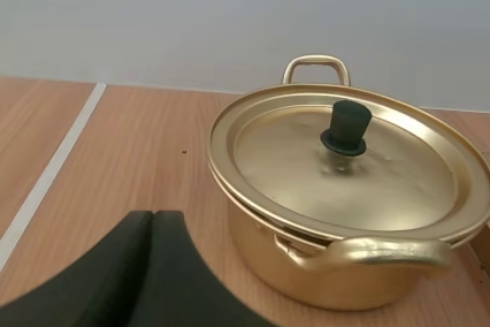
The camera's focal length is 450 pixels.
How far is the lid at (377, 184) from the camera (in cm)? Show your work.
Real size ≈ 16.7 cm
Edge pixels: (236, 101), (465, 236)
Size in pixels = √((465 − 236)² + (236 − 101)²) = 266 px
Depth = focal length × real size / size in pixels = 450 × 16.7 / 266 = 28.3 cm
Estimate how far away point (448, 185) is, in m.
0.255
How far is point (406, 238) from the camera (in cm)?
18.5
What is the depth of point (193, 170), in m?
0.373
